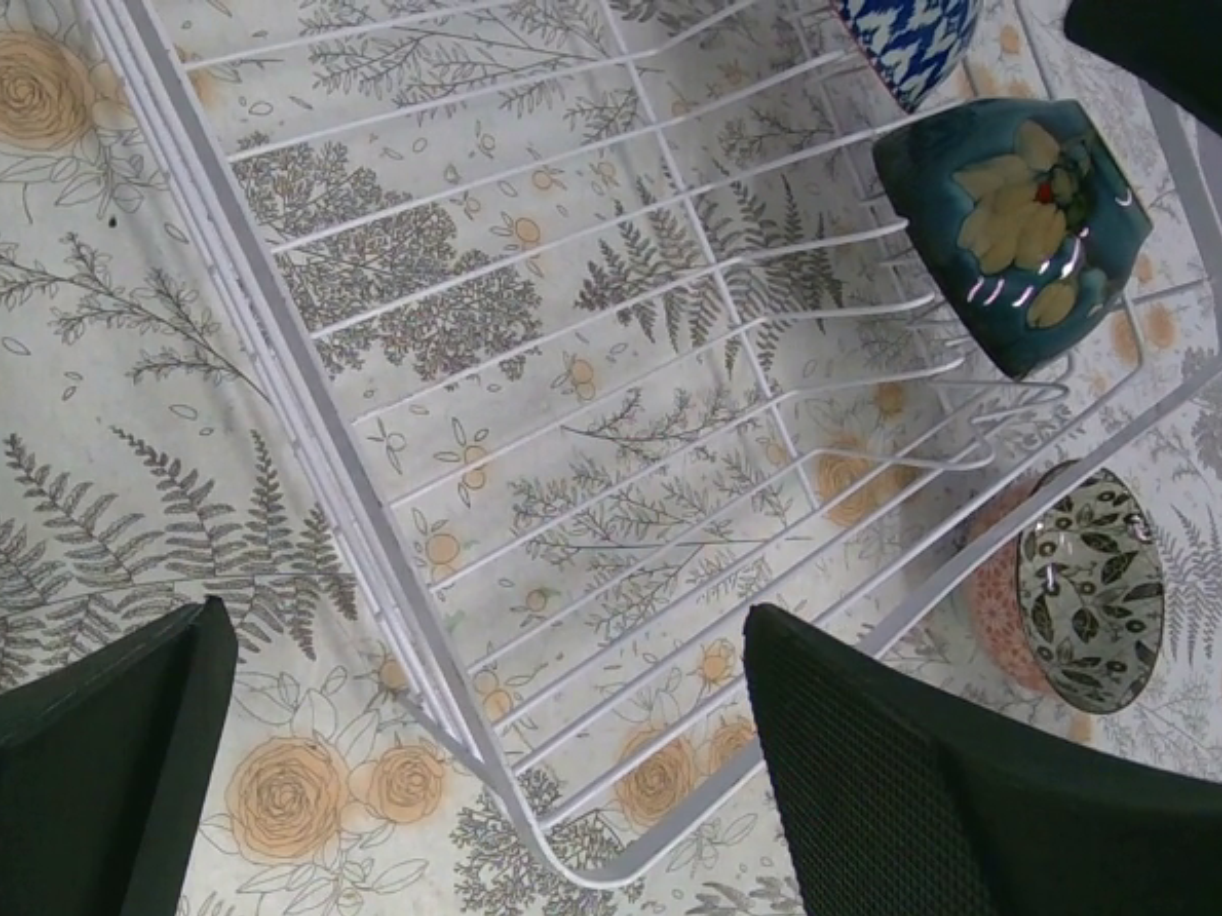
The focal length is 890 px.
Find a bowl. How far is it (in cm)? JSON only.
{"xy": [1001, 179], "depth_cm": 32.6}
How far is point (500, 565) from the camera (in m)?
0.329
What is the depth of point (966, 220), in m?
0.330
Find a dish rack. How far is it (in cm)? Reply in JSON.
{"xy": [960, 456], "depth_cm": 45.3}
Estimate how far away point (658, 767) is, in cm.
35.1
